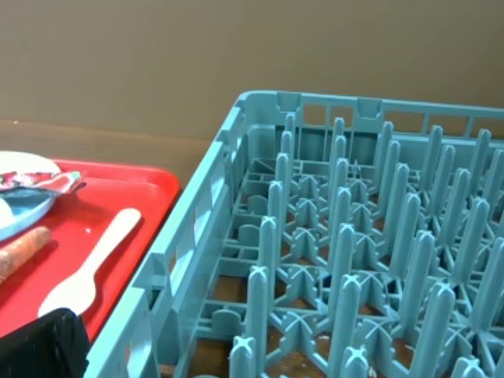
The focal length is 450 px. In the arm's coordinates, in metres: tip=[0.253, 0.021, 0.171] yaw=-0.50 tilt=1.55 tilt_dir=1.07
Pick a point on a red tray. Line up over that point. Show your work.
Red tray: pixel (152, 193)
Where the gripper would land: below the picture
Offset right in the picture ≈ -0.148 m
Offset up in the picture ≈ 0.362 m
Picture right, in the arm's axes = (cos(yaw), sin(yaw)) = (cos(-0.50), sin(-0.50)) = (0.878, -0.479)
Picture up, in the arm's axes = (-sin(yaw), cos(yaw)) = (0.479, 0.878)
Move = offset right * picture right + offset up * picture up = -0.148 * (0.878, -0.479) + 0.362 * (0.479, 0.878) = (0.043, 0.389) m
Goal = tip + move = (0.253, 0.021) + (0.043, 0.389) = (0.296, 0.410) m
Length of the move = sqrt(0.043^2 + 0.389^2) = 0.391 m
Lined up before the move (within 0.02 m)? 0.391 >= 0.02, so no
